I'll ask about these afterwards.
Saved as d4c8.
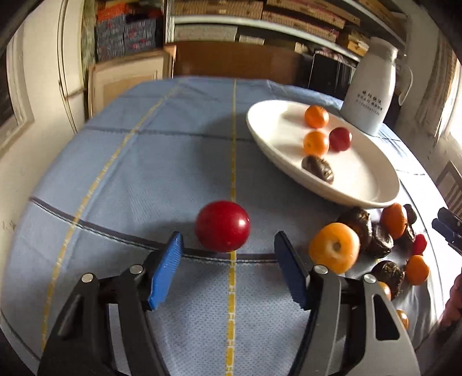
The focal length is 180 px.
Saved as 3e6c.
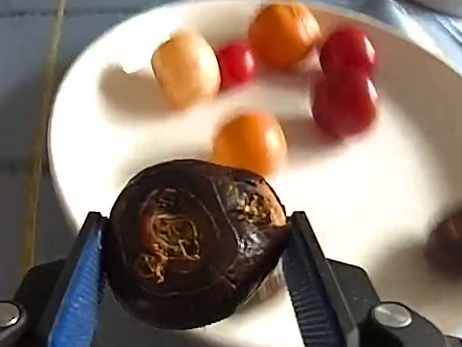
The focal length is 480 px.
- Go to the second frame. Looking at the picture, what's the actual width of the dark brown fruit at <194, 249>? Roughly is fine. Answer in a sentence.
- Edge to edge, the dark brown fruit at <194, 249> spans 44 millimeters.
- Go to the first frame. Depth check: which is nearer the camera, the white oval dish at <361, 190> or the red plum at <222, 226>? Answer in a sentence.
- Of the two, the white oval dish at <361, 190> and the red plum at <222, 226>, the one nearest the camera is the red plum.
